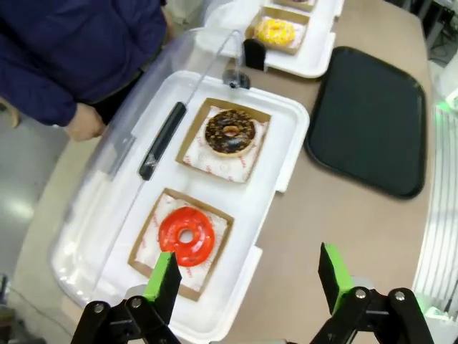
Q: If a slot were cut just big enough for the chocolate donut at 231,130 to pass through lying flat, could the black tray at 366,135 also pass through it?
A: no
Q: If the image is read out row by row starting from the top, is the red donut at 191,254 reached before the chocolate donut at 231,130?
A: no
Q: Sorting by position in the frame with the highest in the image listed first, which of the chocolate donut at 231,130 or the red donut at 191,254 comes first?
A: the chocolate donut
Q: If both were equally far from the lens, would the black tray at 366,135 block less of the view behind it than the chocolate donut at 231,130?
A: no
